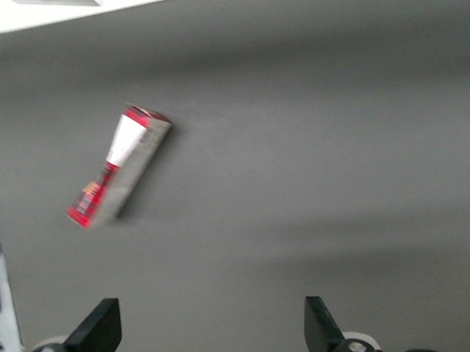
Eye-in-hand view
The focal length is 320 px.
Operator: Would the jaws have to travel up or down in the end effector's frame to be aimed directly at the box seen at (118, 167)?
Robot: up
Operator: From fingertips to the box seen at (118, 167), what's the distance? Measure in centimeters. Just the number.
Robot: 38.2
